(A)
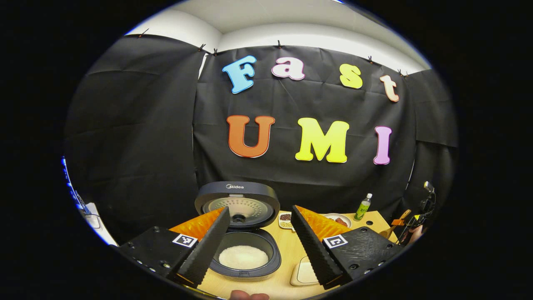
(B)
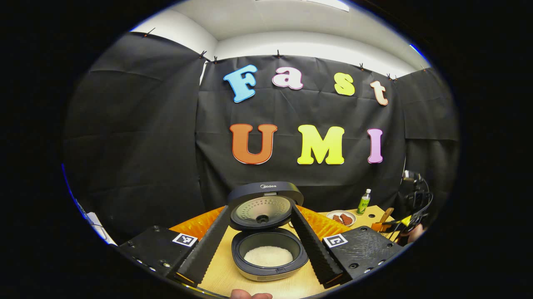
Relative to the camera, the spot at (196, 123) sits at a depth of 866 mm.
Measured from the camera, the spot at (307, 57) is 777 mm away.
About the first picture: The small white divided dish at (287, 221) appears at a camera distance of 613 mm.
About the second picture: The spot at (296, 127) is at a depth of 856 mm.
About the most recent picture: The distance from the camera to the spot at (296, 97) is 836 mm.
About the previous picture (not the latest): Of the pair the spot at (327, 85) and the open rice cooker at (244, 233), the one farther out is the spot at (327, 85).
